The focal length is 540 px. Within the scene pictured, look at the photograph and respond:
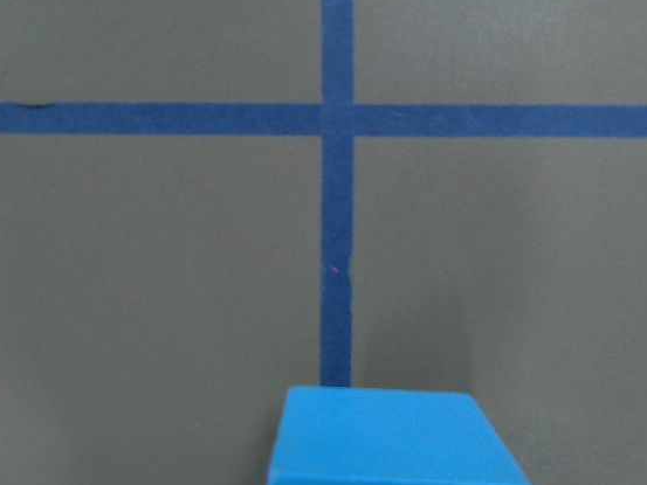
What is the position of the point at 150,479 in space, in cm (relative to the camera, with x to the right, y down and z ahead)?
(-5.5, 7.6, 17.2)

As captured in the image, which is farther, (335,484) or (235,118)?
(235,118)

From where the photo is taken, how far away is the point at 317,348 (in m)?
0.170

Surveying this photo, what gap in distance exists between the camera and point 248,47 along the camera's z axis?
0.169 meters

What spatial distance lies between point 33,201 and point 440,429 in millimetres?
140

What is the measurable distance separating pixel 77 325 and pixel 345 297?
8.6 cm

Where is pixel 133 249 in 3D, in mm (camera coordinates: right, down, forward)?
(-60, 2, 171)

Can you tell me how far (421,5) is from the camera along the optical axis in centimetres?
16.7

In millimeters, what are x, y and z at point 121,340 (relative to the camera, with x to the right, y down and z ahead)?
(-64, 31, 172)

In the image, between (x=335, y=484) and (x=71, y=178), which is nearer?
(x=335, y=484)

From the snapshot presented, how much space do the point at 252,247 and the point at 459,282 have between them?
2.59 inches

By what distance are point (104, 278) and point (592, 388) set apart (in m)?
0.158

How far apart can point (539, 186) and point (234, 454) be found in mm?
128

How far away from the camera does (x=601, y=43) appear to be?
166 millimetres

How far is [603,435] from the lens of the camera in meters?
0.168

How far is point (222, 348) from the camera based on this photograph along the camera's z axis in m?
0.171

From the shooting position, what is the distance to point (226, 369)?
171 mm

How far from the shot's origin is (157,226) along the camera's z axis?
171mm

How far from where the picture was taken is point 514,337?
0.553ft

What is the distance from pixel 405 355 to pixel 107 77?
0.128 metres

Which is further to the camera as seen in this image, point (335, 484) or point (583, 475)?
point (583, 475)
